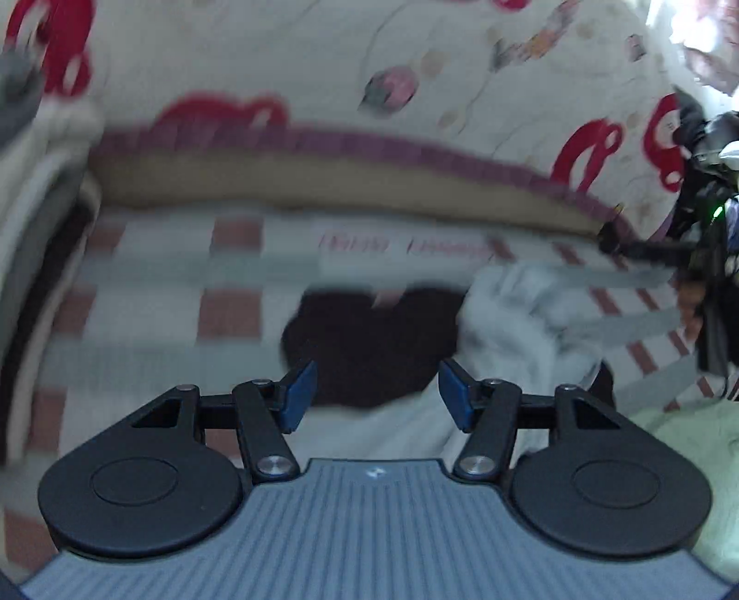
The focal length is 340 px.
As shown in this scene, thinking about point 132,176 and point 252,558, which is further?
point 132,176

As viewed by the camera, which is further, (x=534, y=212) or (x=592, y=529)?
(x=534, y=212)

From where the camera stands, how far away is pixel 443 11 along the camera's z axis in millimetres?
348

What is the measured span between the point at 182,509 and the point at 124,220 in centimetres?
49.1

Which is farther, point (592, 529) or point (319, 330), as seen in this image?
point (319, 330)

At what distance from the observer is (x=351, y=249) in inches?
17.92

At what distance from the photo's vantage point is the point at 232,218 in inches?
17.54

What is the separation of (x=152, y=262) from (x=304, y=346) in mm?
219

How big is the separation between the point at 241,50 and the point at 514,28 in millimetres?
400

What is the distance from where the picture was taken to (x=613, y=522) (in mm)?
39

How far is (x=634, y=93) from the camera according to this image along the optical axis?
46.5cm

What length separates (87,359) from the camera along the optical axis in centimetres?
24.2

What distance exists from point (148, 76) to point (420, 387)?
49.0cm

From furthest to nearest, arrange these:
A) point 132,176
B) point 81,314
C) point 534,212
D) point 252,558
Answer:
point 534,212, point 132,176, point 81,314, point 252,558

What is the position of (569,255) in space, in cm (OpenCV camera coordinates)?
(40.1, -8.7, 62.3)

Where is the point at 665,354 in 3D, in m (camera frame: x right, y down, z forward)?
(0.568, 0.109, 0.486)

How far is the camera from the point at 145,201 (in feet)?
1.312

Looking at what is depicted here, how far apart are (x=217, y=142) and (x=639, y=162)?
2.808 feet

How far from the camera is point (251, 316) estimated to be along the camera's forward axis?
0.344 meters

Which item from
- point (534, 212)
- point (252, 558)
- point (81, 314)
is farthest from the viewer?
point (534, 212)

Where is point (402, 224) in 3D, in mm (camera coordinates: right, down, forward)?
(47, -117, 538)

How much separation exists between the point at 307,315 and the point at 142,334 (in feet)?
0.589

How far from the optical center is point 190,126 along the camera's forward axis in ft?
1.185
